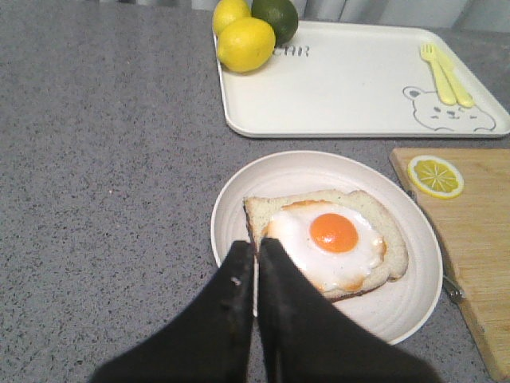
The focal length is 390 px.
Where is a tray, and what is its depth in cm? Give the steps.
Pixel: (351, 79)
Opposite edges: (220, 78), (477, 79)
Span in pixels = √((477 − 220)² + (79 − 78)²) = 257 px
Real span ≈ 37.2 cm
Distance from the camera = focal length × real span / span in pixels = 390 × 37.2 / 257 = 56.5 cm
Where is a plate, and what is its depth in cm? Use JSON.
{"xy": [398, 307], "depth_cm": 32.2}
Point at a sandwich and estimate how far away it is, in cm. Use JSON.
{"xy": [331, 238], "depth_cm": 33.0}
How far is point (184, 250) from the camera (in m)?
0.336
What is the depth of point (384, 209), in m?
0.371
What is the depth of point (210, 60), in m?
0.537
